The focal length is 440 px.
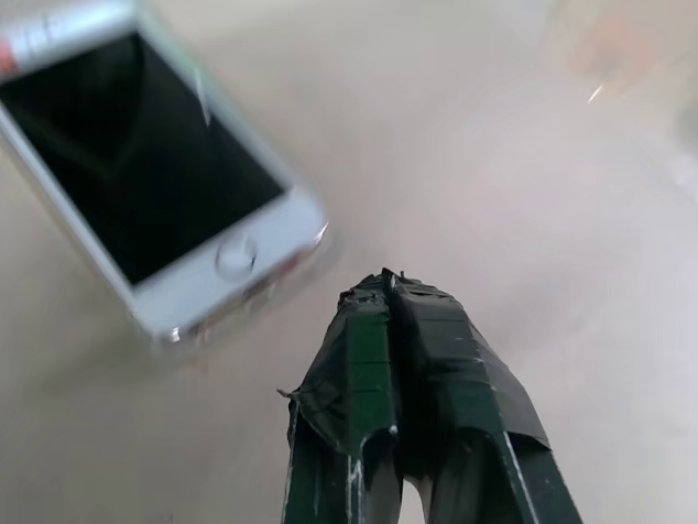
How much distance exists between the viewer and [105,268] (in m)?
0.116

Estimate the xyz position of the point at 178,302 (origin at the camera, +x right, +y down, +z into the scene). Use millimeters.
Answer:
(-45, 11, 113)

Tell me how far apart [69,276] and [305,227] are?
0.066m

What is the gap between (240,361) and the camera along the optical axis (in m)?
0.110

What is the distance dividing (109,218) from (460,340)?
0.103 metres

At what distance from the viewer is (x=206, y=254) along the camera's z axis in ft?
0.393

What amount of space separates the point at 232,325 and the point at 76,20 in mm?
123

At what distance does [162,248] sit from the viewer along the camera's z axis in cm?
11.8

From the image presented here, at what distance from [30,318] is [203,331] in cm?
4.5

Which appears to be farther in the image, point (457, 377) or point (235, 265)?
point (235, 265)

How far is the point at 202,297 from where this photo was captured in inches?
4.52

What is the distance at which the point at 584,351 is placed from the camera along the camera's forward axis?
0.128m

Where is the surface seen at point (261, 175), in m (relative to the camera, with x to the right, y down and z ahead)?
(-0.027, -0.027, 0.134)

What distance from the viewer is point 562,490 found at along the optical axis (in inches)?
2.20

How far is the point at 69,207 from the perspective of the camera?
12.2cm

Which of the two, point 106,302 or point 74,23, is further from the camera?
point 74,23

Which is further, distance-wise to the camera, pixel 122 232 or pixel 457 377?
pixel 122 232
